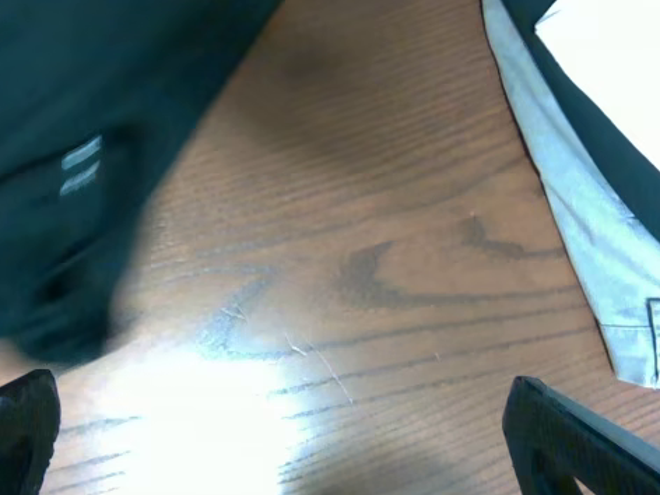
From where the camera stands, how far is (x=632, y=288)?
0.928 feet

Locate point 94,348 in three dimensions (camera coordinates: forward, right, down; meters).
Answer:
(0.260, -0.142, 0.061)

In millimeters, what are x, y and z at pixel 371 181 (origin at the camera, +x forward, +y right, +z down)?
(281, 24, -41)

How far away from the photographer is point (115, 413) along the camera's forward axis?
0.26 m

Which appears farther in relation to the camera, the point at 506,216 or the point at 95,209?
the point at 506,216

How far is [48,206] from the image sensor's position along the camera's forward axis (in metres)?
0.26

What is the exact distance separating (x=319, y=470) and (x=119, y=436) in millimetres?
123

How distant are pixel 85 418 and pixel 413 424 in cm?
19.9

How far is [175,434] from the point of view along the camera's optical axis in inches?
10.48

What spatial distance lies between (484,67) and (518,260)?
121 millimetres

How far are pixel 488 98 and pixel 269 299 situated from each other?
183mm

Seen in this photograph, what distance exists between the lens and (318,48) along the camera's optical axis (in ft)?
0.91

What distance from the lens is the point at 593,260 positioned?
0.942 ft

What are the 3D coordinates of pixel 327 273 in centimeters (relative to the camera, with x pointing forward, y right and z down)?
(27.8, -0.2, 1.6)

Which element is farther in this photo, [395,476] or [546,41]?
[395,476]

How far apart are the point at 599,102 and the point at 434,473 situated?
0.768 feet

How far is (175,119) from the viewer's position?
26.5cm

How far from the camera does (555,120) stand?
0.911ft

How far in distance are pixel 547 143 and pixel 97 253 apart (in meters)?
0.28

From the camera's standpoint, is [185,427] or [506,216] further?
[506,216]

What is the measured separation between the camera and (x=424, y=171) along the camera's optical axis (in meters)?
0.28
